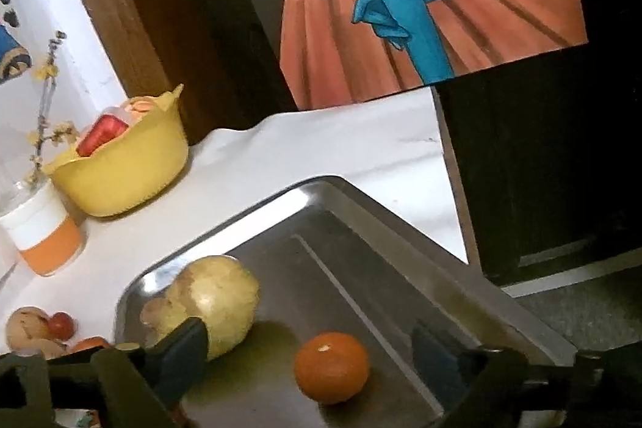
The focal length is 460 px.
1. how far apart the yellow-green mango near (223, 300) and the orange tangerine near (332, 367)
Measure in centimetres.
7.8
2. Let me know the depth of the steel tray near (433, 251). Measure in centimetres.
23.2
3. The orange tangerine near (332, 367): how wide? Measure in centimetres.
3.3
